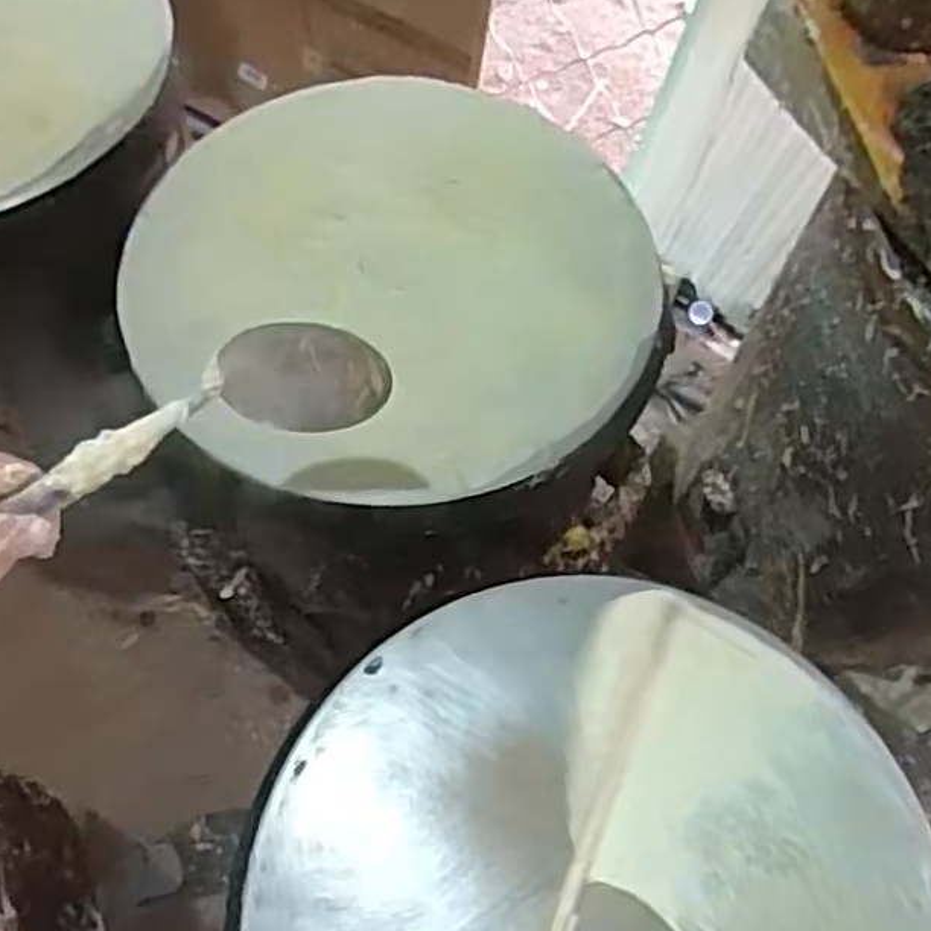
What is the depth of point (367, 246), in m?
0.654
